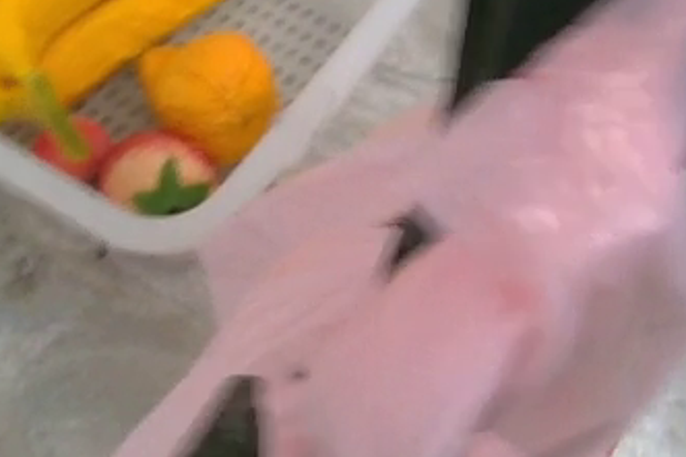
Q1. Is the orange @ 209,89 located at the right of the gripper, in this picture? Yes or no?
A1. No.

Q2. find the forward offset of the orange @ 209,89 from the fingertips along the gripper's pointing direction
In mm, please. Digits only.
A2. 272

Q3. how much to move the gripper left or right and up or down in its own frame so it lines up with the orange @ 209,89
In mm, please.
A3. left by 47 and down by 79

